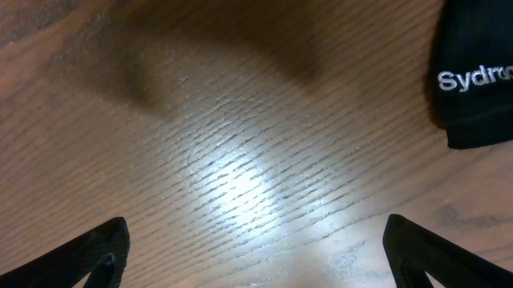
How far do the fingertips need to slide left or right to match up with the black garment at 470,74?
A: 10 cm to the right
B: 10 cm to the left
Answer: A
What's the range from the camera to the black garment at 470,74?
A: 12 cm
B: 7 cm
Answer: A
Up or down from the gripper's aim in the wrist cam: how far to the black garment at 470,74?
A: 5 cm up
B: 5 cm down
Answer: A
